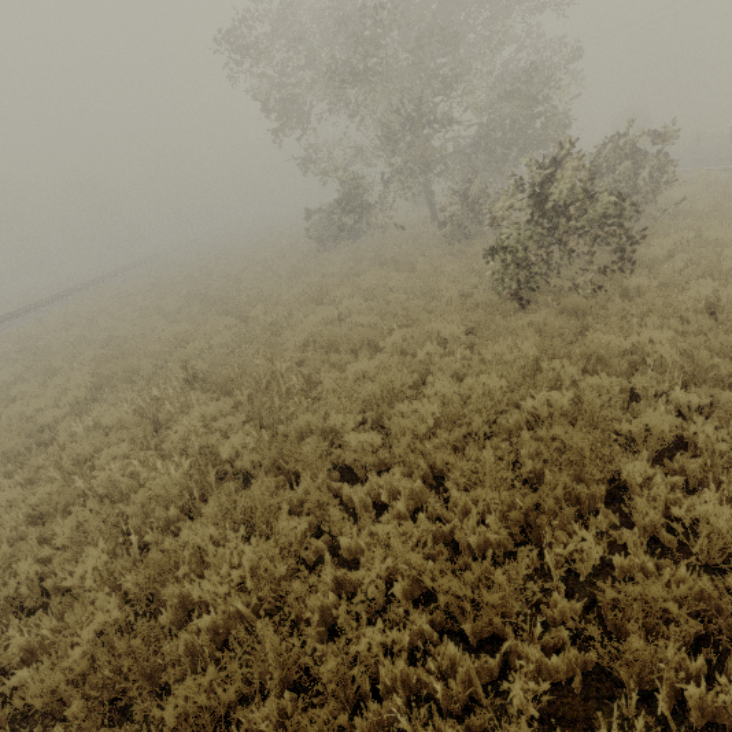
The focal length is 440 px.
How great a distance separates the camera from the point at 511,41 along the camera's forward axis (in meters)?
20.7

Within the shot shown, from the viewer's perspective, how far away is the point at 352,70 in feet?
51.0

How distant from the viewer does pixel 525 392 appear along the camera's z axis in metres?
6.39

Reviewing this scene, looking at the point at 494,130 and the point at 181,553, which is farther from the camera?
the point at 494,130

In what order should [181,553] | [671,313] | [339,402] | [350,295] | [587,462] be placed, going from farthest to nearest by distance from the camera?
1. [350,295]
2. [671,313]
3. [339,402]
4. [181,553]
5. [587,462]

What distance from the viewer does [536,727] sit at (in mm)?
3169

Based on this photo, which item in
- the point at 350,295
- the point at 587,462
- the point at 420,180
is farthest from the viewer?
the point at 420,180

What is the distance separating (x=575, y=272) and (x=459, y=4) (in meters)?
17.1

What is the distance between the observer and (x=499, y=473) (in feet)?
15.4

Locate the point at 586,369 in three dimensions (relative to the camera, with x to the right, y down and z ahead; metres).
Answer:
(3.49, 0.04, 6.87)

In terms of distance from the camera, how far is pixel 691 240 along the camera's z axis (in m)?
10.9

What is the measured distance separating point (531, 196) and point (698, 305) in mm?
3800

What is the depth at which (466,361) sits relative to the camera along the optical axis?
7.42 m

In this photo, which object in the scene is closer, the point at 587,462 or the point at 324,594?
the point at 324,594

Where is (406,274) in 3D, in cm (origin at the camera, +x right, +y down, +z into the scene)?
(130, -293, 1387)

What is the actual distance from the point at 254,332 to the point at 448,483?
901 centimetres

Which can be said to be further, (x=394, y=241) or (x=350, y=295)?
(x=394, y=241)

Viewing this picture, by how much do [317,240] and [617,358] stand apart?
20359 millimetres

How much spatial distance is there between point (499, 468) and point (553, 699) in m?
2.01

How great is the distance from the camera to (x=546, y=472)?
470 cm

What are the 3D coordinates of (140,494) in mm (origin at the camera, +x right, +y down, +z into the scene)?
(-2950, 1667, 5930)
